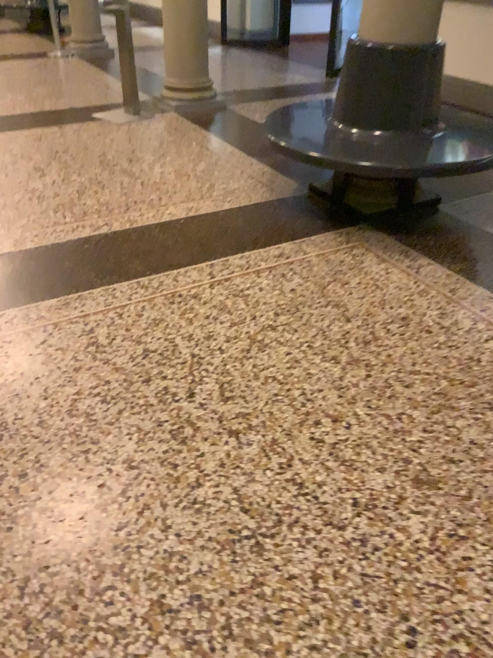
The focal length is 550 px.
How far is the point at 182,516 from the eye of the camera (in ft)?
4.76

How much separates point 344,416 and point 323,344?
0.38 m

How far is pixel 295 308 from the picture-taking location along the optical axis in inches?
89.7

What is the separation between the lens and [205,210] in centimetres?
307

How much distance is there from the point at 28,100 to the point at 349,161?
11.6 feet

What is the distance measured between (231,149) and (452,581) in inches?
132

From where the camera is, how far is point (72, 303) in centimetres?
229

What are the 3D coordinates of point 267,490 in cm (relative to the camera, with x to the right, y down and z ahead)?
(6, 47, 152)

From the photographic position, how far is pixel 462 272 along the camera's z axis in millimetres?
2562

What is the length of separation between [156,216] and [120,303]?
34.2 inches

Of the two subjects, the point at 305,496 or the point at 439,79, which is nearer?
the point at 305,496

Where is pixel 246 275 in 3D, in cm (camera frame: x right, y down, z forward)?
(0, -21, 250)

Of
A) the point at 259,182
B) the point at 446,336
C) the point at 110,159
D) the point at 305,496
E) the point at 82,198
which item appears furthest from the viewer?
the point at 110,159

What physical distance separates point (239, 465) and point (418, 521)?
1.68ft

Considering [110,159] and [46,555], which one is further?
[110,159]

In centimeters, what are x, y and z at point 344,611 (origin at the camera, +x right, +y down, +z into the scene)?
(22, 66, 125)

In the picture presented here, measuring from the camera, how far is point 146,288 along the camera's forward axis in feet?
7.87

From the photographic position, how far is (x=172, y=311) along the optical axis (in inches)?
88.7

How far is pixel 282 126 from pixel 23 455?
2.15 m

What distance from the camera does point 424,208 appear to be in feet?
10.2

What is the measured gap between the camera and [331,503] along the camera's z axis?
4.90ft

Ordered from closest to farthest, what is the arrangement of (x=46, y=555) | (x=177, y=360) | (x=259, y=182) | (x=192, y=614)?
(x=192, y=614)
(x=46, y=555)
(x=177, y=360)
(x=259, y=182)

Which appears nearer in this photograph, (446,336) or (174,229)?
(446,336)
